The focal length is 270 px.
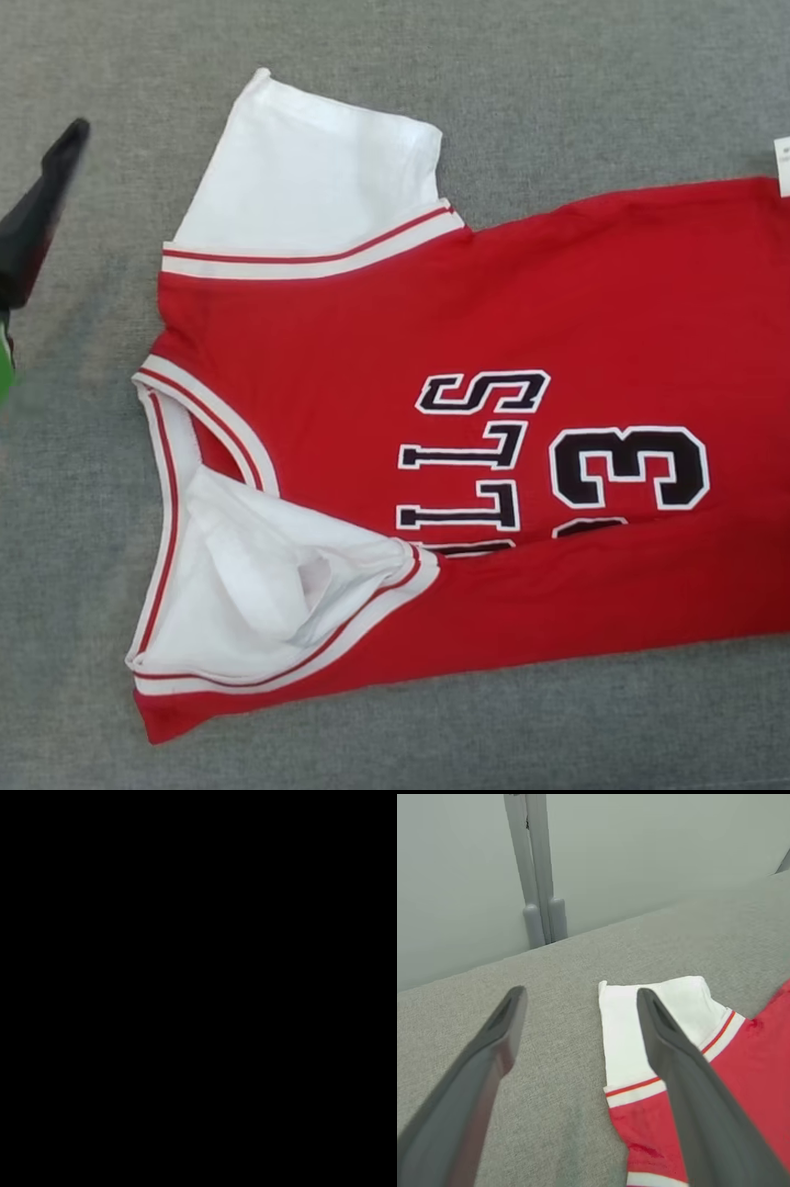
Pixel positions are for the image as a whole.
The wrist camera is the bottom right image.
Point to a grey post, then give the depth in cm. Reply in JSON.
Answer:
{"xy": [538, 870], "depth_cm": 57.3}

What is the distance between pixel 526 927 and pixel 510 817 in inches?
10.19

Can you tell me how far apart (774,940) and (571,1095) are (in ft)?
1.113

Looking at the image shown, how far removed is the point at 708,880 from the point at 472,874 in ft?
2.424

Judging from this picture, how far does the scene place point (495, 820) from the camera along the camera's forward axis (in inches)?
18.02

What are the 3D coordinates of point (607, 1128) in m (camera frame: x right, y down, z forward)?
(0.011, 0.114, 0.224)

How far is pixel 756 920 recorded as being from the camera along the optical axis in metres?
0.407

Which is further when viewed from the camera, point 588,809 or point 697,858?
point 697,858

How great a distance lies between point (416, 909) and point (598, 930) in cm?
37.9

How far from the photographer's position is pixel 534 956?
0.361 m

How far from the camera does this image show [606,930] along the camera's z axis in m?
0.404

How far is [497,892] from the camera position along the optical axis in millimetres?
562

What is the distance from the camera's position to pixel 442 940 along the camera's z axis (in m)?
0.578

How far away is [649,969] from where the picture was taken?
33.5cm

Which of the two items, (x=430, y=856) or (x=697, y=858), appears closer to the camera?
(x=430, y=856)

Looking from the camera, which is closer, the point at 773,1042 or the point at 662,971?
the point at 773,1042

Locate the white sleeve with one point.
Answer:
[635, 1030]

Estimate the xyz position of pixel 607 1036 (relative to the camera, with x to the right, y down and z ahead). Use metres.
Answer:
(0.014, 0.045, 0.267)

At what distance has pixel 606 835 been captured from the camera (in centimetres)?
59.4
